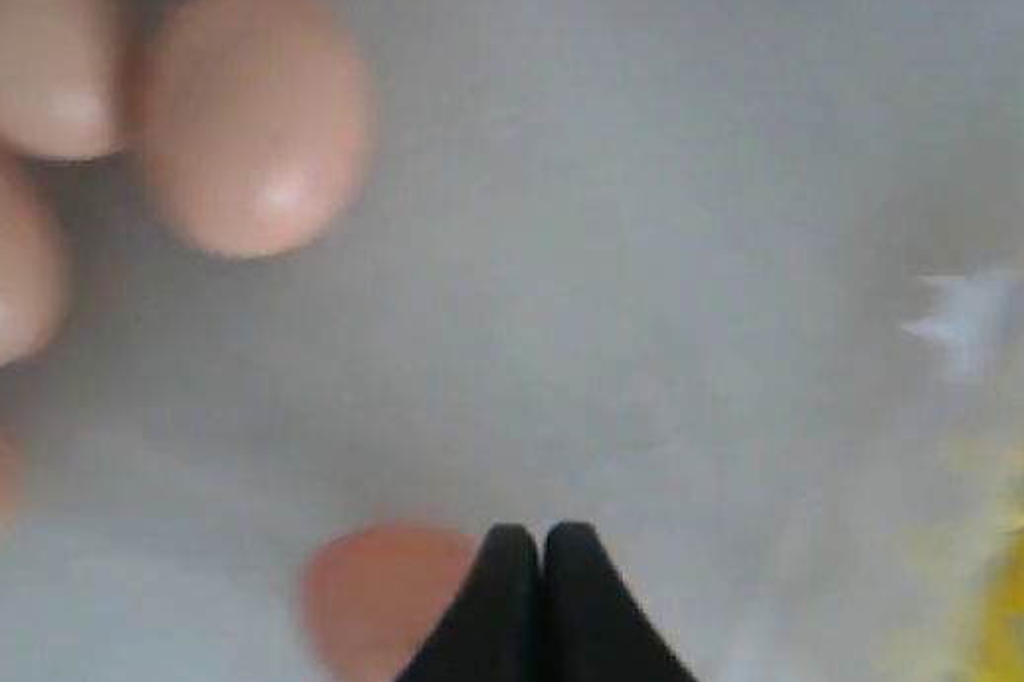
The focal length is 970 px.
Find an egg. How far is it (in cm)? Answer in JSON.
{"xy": [380, 613], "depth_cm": 21.8}
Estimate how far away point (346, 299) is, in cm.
23.0
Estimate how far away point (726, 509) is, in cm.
24.4
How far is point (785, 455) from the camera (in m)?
0.24
